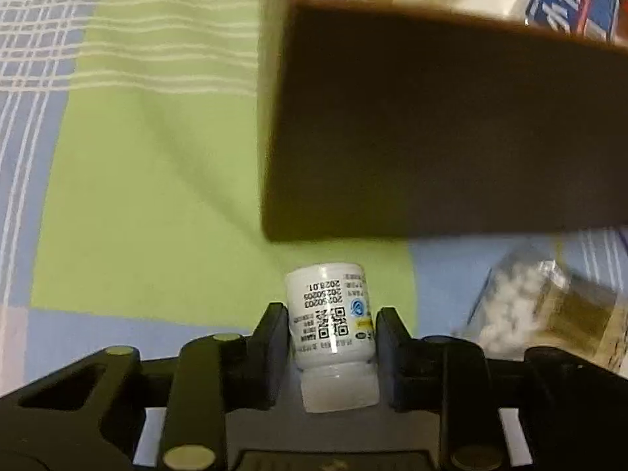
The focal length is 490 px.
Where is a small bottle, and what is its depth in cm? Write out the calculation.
Position in the image: (331, 320)
Opposite edges: (324, 264), (340, 409)
Apparent span = sqrt((340 - 324)^2 + (409 - 264)^2) = 146 px
Real span: about 4.3 cm
Depth = focal length * real span / apparent span = 490 * 4.3 / 146 = 14.4 cm
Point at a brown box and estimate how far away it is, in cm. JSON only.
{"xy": [404, 121], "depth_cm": 10.7}
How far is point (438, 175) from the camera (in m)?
0.14
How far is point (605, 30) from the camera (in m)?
0.22
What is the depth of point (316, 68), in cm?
8.8
